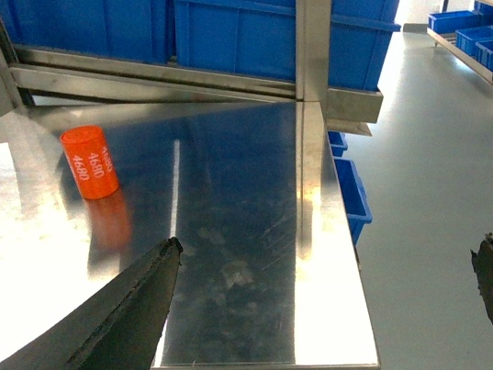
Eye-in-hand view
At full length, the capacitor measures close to 9 cm.
